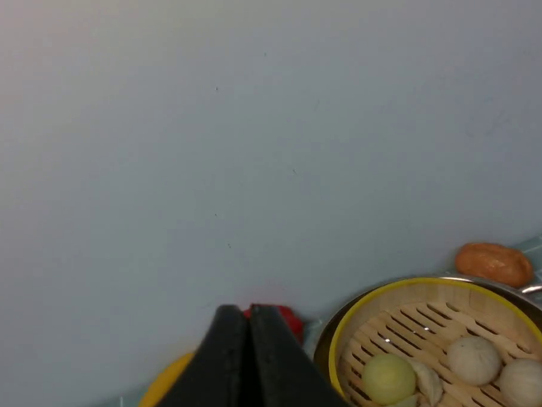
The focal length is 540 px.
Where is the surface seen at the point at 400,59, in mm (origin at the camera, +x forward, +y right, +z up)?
(562, 131, 146)

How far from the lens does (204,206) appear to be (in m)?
0.580

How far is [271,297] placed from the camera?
676mm

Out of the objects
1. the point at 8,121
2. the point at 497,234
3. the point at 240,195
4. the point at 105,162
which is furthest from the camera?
the point at 497,234

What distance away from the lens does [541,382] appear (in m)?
0.511

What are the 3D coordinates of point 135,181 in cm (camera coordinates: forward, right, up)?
(54.1, -13.8, 2.2)

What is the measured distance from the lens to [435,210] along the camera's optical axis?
0.681 metres

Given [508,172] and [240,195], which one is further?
[508,172]

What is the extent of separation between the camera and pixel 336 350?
0.584 meters

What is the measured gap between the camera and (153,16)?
46.2cm

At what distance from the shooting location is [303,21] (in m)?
0.508

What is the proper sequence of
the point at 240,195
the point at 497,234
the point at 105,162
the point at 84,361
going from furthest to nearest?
the point at 497,234 → the point at 84,361 → the point at 240,195 → the point at 105,162

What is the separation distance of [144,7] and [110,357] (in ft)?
1.374

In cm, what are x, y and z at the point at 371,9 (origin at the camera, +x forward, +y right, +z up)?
(52.4, 9.5, 18.4)

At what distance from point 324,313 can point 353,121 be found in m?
0.268

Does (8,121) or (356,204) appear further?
(356,204)

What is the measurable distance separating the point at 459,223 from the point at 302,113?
28.1 centimetres

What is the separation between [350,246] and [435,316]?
125mm

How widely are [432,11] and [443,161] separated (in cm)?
17.7

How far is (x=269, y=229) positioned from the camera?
62.1 cm

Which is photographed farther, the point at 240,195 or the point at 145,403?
the point at 145,403

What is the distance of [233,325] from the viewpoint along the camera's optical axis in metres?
0.102

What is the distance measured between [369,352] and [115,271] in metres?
0.295
